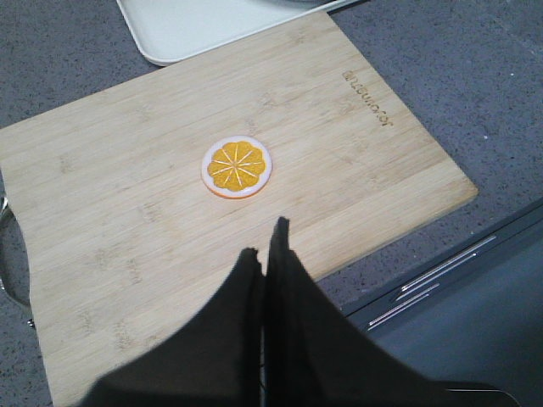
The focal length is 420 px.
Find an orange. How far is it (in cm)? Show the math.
Location: (236, 164)
Edge pixels: (202, 167), (271, 167)
Apparent size = 271 - 202 = 69 px
True size: about 5.5 cm
Distance = focal length * true size / apparent size = 420 * 5.5 / 69 = 33.5 cm
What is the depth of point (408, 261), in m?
0.306
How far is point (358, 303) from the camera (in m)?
0.301
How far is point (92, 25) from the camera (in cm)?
44.5
